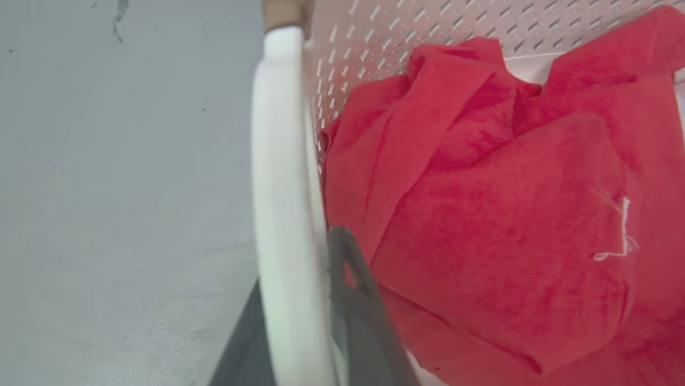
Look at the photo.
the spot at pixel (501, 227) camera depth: 7.7 in
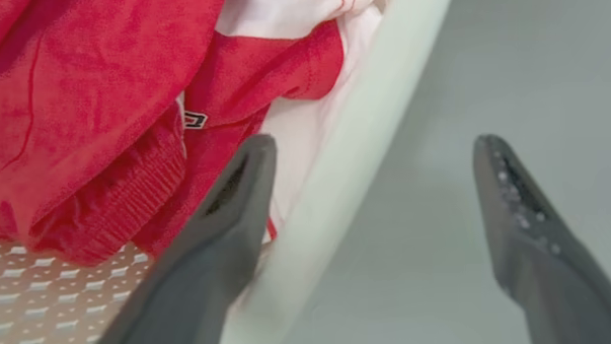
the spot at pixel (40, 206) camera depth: 8.9 in
